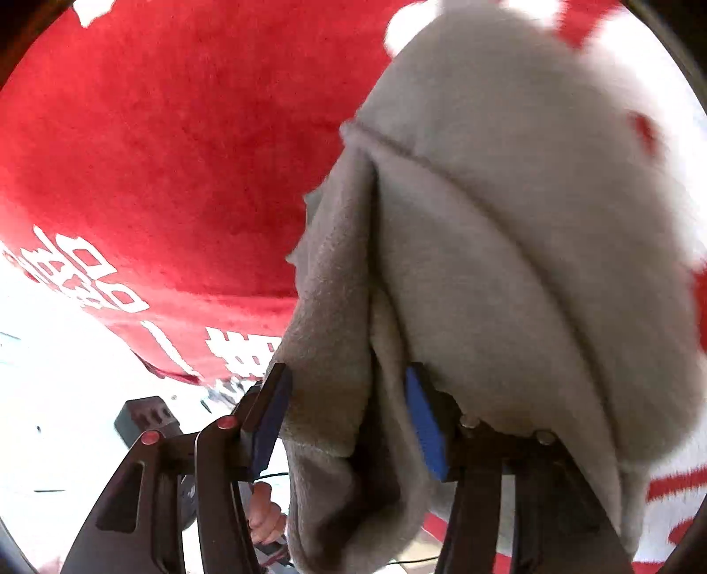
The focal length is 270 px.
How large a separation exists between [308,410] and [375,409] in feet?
0.11

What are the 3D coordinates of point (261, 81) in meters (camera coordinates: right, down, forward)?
(-0.064, -0.163, 0.146)

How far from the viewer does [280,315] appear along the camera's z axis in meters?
0.50

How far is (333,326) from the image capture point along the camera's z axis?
128mm

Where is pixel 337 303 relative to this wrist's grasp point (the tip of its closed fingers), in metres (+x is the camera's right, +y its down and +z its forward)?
(-0.006, -0.035, 0.000)

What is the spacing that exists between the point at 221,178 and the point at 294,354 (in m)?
0.19

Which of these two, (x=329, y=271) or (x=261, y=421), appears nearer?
(x=261, y=421)

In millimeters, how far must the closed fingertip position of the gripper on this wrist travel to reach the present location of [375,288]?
46

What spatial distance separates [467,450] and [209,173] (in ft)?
0.88

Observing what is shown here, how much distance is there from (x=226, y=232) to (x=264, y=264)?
8.3 cm

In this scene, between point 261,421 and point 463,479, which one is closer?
point 463,479

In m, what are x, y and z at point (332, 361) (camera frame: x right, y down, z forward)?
(-0.007, 0.029, 0.125)

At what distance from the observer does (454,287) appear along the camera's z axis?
0.332ft

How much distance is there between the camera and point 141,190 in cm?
19.6

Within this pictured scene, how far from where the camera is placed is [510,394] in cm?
8.4

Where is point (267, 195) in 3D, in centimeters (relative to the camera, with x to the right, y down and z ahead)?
(-8.1, -10.5, 25.3)

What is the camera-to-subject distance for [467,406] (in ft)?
0.33

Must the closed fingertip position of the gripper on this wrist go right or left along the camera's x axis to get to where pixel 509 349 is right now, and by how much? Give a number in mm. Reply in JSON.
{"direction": "right", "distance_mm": 56}

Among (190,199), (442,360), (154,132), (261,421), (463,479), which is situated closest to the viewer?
(463,479)

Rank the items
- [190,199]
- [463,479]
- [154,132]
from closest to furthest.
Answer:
[463,479] < [154,132] < [190,199]

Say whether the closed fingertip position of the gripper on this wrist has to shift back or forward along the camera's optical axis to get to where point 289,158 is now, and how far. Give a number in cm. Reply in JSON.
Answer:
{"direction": "forward", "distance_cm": 8.9}

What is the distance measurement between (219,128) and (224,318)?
0.37 metres

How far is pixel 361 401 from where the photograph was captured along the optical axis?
12.5 centimetres

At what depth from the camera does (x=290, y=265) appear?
369 millimetres

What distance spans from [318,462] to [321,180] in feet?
0.78

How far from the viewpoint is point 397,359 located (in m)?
0.12

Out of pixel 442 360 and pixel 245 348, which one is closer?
pixel 442 360
